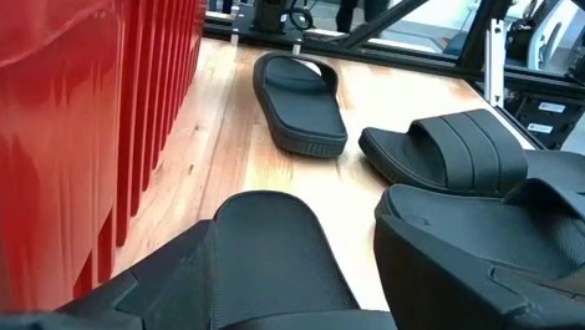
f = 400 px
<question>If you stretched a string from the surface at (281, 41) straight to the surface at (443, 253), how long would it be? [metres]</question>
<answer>0.663 m</answer>
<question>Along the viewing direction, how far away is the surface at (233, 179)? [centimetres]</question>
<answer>36.5 cm</answer>
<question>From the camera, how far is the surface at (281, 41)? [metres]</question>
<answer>0.701 m</answer>
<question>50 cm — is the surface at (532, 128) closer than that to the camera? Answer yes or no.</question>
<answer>no</answer>
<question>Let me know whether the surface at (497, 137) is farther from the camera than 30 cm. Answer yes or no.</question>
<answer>yes</answer>
